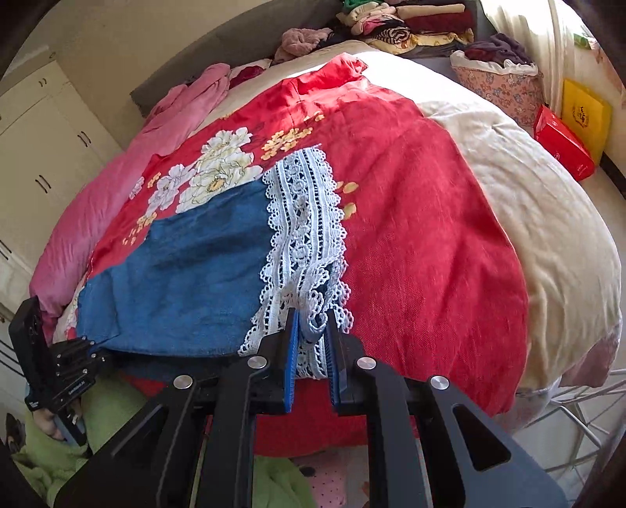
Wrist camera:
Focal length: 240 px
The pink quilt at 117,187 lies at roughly 0.60 metres from the camera.
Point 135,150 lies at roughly 0.67 metres from the camera.
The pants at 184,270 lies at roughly 0.25 metres from the camera.
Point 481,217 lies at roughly 0.16 metres from the camera.
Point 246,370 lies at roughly 0.07 metres from the camera.
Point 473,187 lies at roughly 0.18 metres from the camera.
